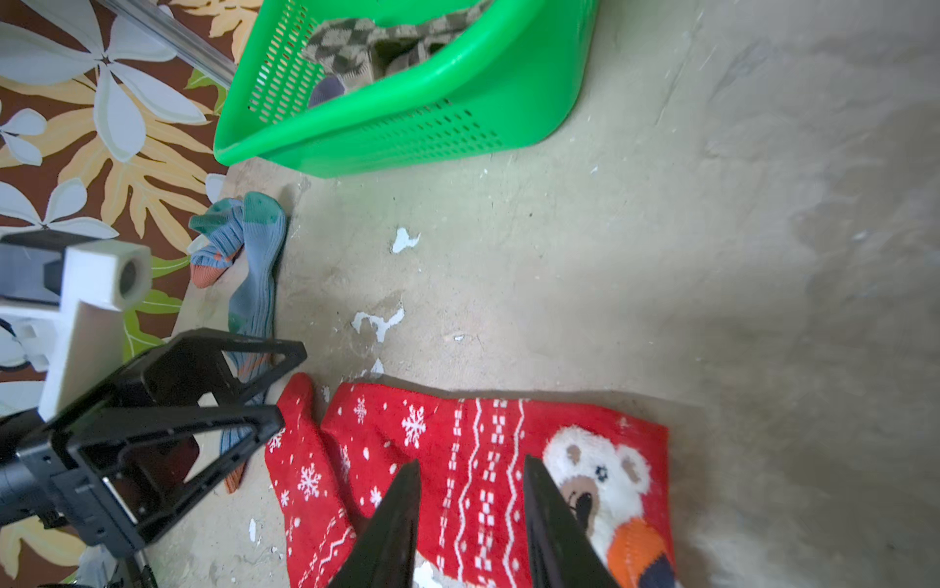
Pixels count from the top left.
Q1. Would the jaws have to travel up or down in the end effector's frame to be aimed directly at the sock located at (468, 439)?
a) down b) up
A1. a

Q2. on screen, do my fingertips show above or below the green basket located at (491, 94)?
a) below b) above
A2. a

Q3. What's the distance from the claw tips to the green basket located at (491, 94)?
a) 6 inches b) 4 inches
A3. a

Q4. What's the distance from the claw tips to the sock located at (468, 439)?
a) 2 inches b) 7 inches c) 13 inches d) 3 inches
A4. d

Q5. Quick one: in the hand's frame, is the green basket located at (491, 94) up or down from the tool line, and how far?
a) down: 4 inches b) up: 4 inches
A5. b

